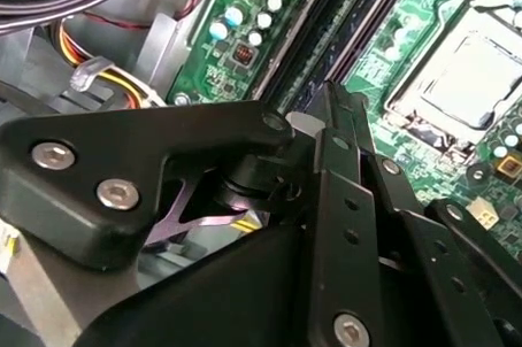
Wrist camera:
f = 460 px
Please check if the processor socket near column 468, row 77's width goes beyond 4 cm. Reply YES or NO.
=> YES
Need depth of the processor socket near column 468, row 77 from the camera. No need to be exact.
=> about 0.21 m
